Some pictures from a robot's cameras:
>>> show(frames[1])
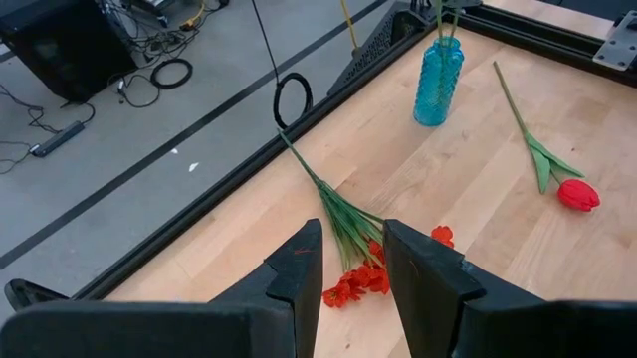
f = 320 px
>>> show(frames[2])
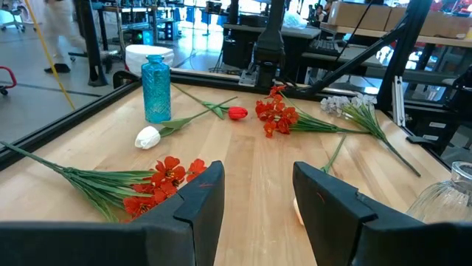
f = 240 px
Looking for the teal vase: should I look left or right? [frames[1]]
Right.

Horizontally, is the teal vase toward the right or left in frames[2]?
Left.

